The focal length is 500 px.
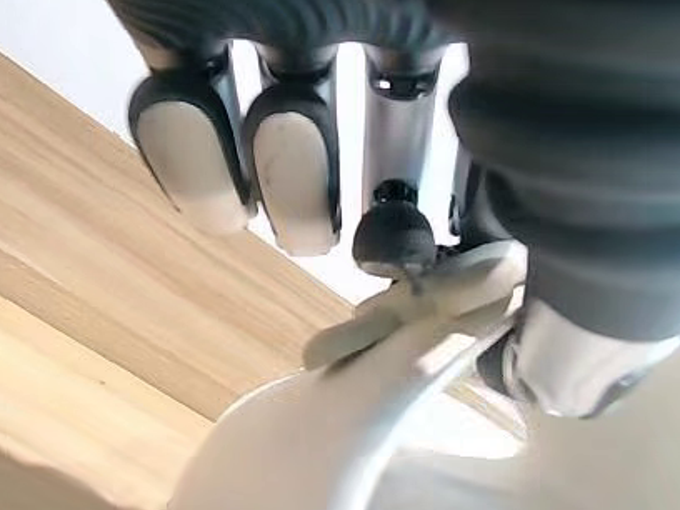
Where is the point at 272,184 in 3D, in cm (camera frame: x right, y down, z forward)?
(-1.3, -1.4, 9.9)

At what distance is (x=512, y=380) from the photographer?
0.08m

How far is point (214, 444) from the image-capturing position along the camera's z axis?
0.371 ft

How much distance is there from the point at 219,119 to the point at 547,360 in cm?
6.6

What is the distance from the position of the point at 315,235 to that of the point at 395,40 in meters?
0.04

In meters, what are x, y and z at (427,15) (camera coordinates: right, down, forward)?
(0.010, -0.028, 0.061)

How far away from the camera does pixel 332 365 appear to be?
0.10 m

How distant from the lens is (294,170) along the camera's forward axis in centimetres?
9.7

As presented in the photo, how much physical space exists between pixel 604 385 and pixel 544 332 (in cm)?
1.3

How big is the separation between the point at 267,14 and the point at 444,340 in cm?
5.9

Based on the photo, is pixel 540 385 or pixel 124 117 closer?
pixel 540 385

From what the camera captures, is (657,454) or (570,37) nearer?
(570,37)

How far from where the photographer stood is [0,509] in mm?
79

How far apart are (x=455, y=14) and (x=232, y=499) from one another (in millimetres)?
84

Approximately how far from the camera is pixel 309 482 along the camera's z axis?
0.07 meters

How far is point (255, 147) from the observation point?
94mm

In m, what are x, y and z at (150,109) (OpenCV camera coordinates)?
(-0.031, -0.024, 0.084)

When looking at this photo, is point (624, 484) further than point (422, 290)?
Yes

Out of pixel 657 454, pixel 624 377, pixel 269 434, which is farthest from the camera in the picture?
pixel 657 454

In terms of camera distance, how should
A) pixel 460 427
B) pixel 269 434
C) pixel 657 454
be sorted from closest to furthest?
pixel 269 434
pixel 657 454
pixel 460 427

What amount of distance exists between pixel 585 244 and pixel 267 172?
0.200ft

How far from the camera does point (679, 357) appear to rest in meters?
0.13

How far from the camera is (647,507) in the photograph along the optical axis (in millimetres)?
143
